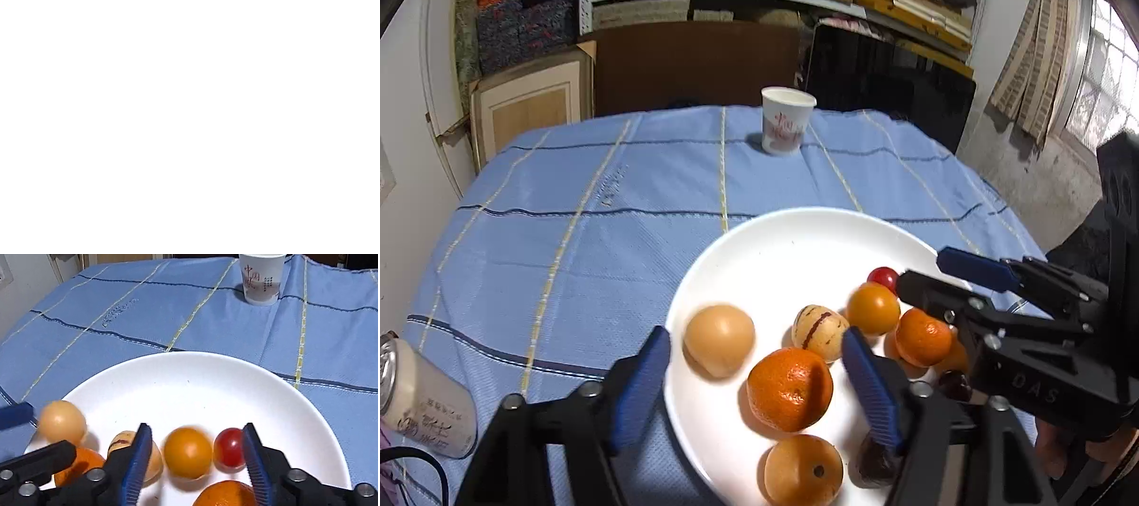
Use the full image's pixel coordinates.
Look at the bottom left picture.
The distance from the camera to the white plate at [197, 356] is 226 mm.
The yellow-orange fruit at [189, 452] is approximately 34 mm in width.
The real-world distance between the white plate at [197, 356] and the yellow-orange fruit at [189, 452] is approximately 100 mm.
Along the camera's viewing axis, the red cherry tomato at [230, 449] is 161 mm out.
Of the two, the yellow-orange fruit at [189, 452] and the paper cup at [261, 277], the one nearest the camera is the yellow-orange fruit.
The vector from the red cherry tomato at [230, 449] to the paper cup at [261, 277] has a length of 246 mm.
